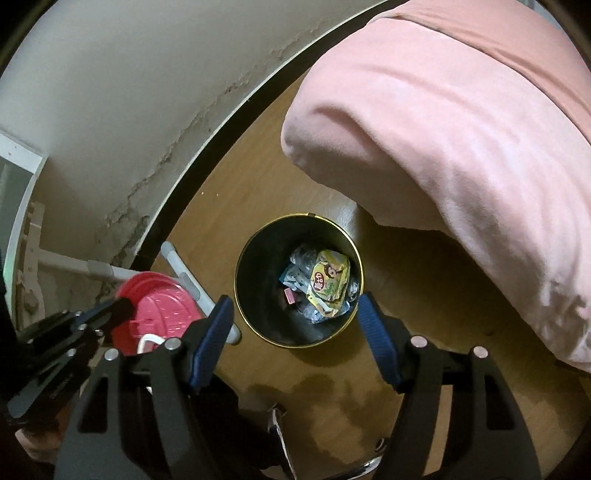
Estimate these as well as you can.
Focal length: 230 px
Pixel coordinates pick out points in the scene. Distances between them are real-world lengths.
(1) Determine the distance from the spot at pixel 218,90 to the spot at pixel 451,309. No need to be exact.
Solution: 42 inches
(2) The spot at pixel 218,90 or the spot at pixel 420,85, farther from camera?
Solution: the spot at pixel 218,90
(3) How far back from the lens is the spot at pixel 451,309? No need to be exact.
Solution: 19 inches
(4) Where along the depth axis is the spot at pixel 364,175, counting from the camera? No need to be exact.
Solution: 10 inches
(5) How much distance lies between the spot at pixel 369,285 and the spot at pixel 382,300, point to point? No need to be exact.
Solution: 2 inches
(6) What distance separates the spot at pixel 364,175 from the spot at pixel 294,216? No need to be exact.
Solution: 8 inches
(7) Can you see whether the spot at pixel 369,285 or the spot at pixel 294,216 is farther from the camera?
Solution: the spot at pixel 369,285
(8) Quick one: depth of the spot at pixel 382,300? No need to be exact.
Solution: 22 inches
